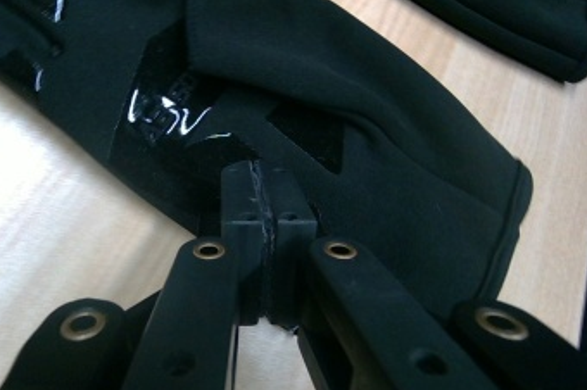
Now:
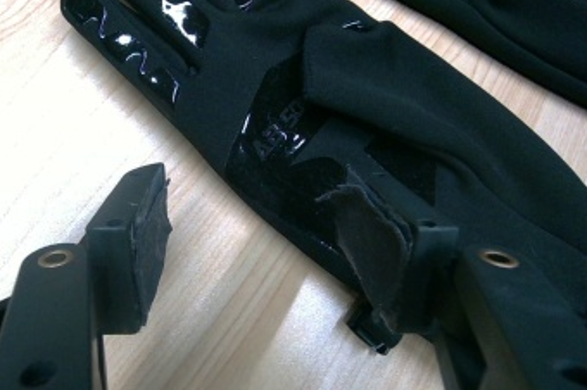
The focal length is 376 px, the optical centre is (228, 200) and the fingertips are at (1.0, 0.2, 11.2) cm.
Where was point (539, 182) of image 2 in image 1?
[444, 133]
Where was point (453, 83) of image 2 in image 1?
[356, 33]
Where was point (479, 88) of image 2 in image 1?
[383, 36]
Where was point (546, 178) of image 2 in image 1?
[450, 129]
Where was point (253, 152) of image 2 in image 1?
[140, 138]
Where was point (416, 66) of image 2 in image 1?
[317, 19]
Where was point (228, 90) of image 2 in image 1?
[103, 69]
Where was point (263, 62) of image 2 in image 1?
[141, 32]
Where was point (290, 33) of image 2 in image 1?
out of view
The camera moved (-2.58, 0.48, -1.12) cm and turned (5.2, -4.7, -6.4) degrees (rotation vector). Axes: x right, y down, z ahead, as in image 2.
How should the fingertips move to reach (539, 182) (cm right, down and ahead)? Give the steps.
In image 1: (444, 133)
Lens distortion: small
With the camera's turn undone = (444, 133) rotated by (-5.2, 4.7, 6.4) degrees = (489, 192)
Shift in x = 489 - 539 = -50 px
Pixels from centre = 489 - 228 = 261 px
Depth = (focal length · move right - pixels from centre · move ahead) / shift = (376 · (-2.58) - 261 · (-1.12)) / (-50) = (-970.08 - (-292.32)) / (-50) = -677.76 / (-50) = 13.6 cm
Right of the camera ≈ 11.4 cm
Down from the camera ≈ -0.7 cm
Offset = (right, down, depth) - fingertips = (11.4, -0.7, 13.6) - (1.0, 0.2, 11.2) = (10.4, -0.9, 2.4) cm
Would closing now pinch that exact spot? no
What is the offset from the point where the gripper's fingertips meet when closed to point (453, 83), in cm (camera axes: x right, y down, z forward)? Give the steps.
In image 1: (356, 33)
Lens distortion: small
With the camera's turn undone = (356, 33) rotated by (-5.2, 4.7, 6.4) degrees = (403, 84)
Shift in x = 403 - 453 = -50 px
Pixels from centre = 403 - 228 = 175 px
Depth = (focal length · move right - pixels from centre · move ahead) / shift = (376 · (-2.58) - 175 · (-1.12)) / (-50) = (-970.08 - (-196)) / (-50) = -774.08 / (-50) = 15.5 cm
Right of the camera = (x - centre x) · depth / focal length = (453 - 228) · 15.5 / 376 = 9.3 cm
Down from the camera = (y - centre y) · depth / focal length = (83 - 200) · 15.5 / 376 = -4.8 cm
Offset = (right, down, depth) - fingertips = (9.3, -4.8, 15.5) - (1.0, 0.2, 11.2) = (8.3, -5.0, 4.3) cm
Would closing now pinch that exact spot? no
